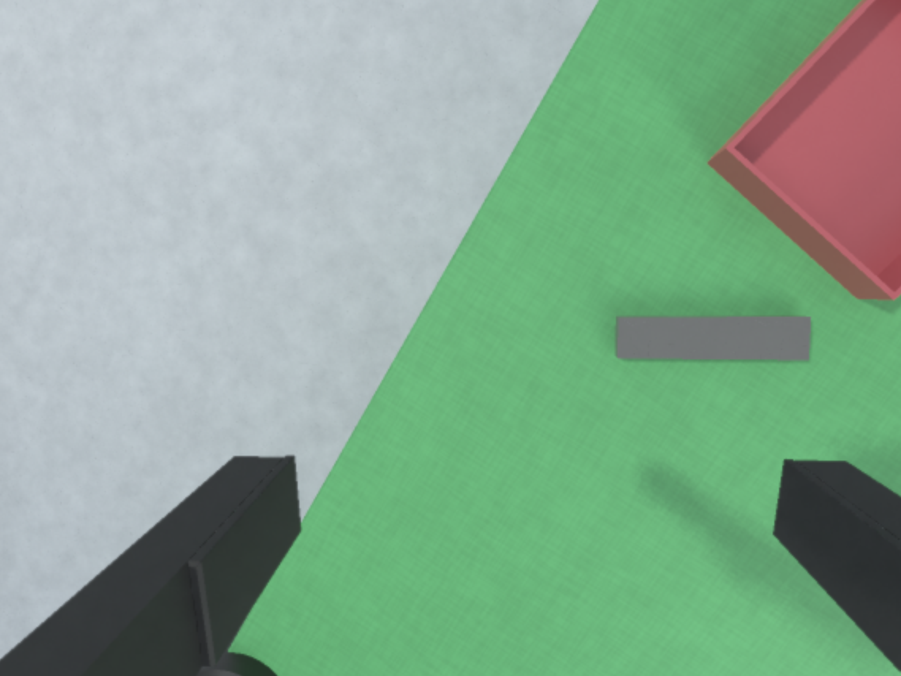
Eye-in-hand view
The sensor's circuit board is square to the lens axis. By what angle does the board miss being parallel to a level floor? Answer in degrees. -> 13 deg
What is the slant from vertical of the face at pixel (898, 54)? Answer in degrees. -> 90 deg
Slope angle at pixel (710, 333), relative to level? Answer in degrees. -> 0 deg
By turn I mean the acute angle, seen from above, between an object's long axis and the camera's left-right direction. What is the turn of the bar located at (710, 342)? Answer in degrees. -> 1 deg
